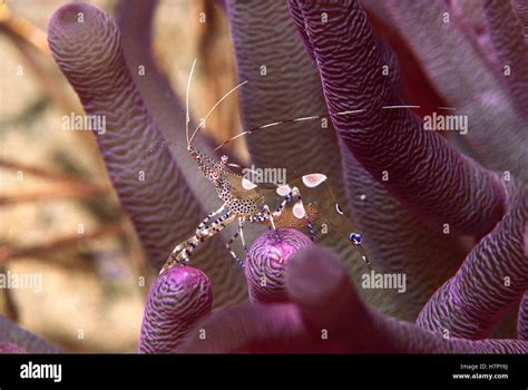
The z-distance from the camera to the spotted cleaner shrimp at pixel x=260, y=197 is 100 mm.
